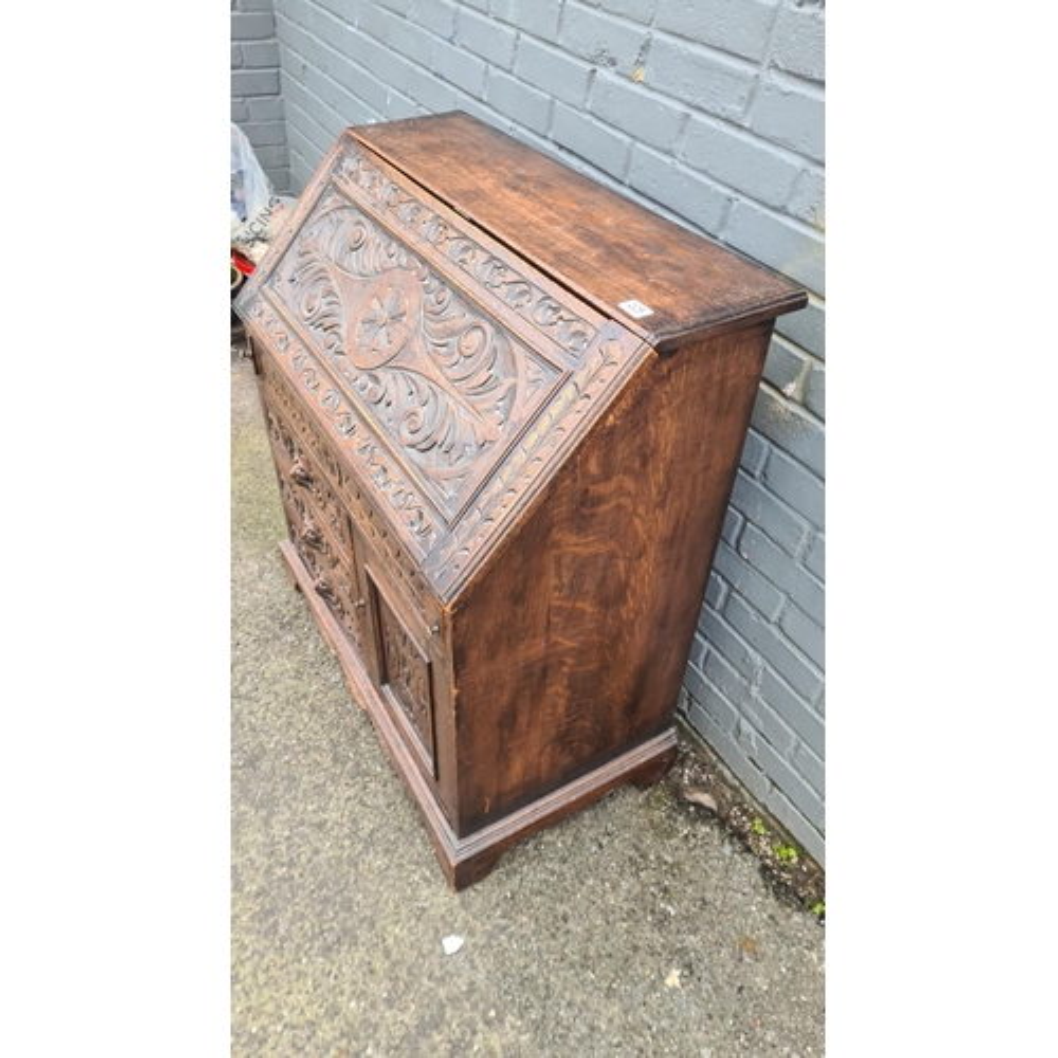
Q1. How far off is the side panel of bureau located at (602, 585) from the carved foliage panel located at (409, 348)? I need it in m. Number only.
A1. 0.43

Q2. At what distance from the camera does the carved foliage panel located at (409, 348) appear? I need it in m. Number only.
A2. 1.65

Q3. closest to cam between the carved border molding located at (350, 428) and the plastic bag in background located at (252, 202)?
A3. carved border molding

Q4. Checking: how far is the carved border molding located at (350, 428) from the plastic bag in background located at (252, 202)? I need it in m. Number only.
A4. 1.72

